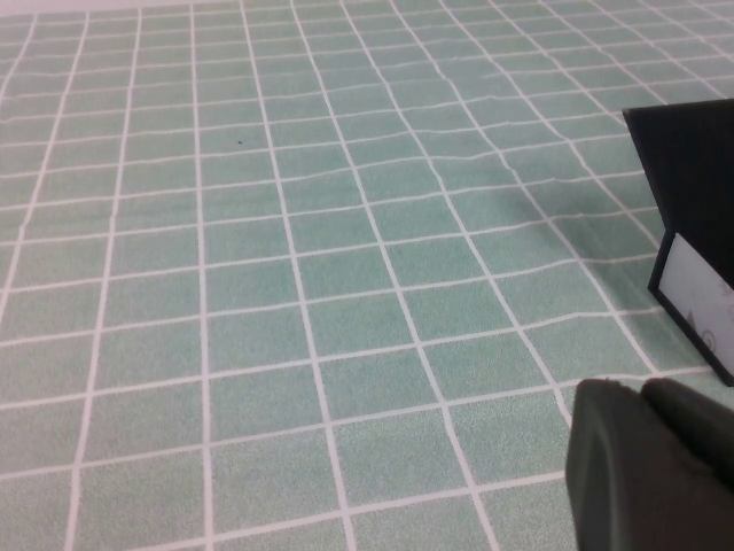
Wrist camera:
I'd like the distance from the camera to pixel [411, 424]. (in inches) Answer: The depth of pixel [411, 424] is 11.5 in.
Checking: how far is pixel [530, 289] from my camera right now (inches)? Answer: The range from the camera to pixel [530, 289] is 13.9 in.
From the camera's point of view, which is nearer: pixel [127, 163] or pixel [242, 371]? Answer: From the camera's viewpoint, the closer of pixel [127, 163] and pixel [242, 371] is pixel [242, 371].
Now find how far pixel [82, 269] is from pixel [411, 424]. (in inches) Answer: The distance separating pixel [411, 424] and pixel [82, 269] is roughly 8.2 in.
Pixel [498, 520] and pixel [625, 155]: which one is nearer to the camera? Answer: Looking at pixel [498, 520] and pixel [625, 155], what sits nearer the lens is pixel [498, 520].
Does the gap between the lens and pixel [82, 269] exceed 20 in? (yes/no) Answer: No
